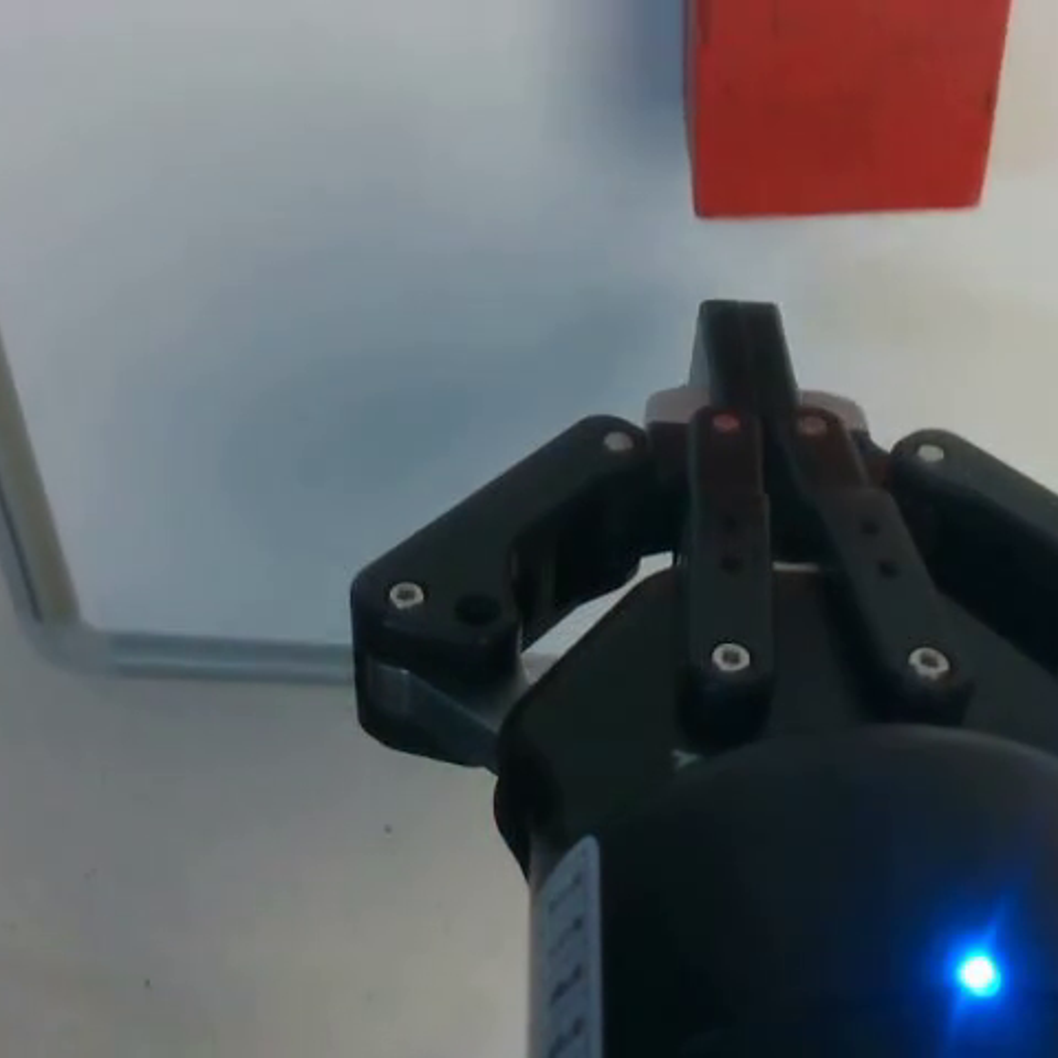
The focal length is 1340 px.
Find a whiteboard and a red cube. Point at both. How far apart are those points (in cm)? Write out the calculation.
Whiteboard: pixel (307, 267), depth: about 30.1 cm
Red cube: pixel (845, 104), depth: about 22.1 cm
Gap across the image: about 10.5 cm
Depth gap = 30.1 - 22.1 = 8.0 cm
Distance = sqrt(gap across the image^2 + depth gap^2) = sqrt(10.5^2 + 8.0^2) = 13.2 cm
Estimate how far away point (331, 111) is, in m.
0.276
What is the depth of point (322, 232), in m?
0.295
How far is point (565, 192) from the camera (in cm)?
28.8
